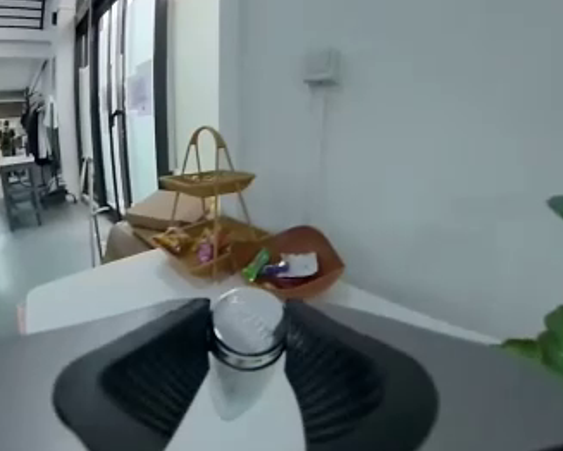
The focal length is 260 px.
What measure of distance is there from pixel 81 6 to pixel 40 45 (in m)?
1.189

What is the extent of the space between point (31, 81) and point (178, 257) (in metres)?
4.981

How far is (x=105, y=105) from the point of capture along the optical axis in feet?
6.962

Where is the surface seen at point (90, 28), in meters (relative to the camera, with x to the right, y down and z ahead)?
(-2.088, -2.085, 1.857)

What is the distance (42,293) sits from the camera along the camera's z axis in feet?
1.469

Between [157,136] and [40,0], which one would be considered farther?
[40,0]

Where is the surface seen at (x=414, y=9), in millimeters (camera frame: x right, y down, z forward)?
(305, -444, 415)

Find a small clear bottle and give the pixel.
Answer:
[250,353]

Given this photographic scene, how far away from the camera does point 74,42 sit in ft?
7.572

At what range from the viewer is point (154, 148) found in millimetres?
1730

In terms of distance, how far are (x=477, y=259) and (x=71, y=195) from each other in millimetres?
4207

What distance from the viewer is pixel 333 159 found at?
0.650 metres

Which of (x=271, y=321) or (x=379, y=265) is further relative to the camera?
(x=379, y=265)

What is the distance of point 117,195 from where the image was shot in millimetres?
2357

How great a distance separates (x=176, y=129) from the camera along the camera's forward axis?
156.4 centimetres

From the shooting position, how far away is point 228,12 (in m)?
0.646

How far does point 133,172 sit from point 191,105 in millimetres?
1069

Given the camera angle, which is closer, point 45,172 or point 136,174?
point 136,174
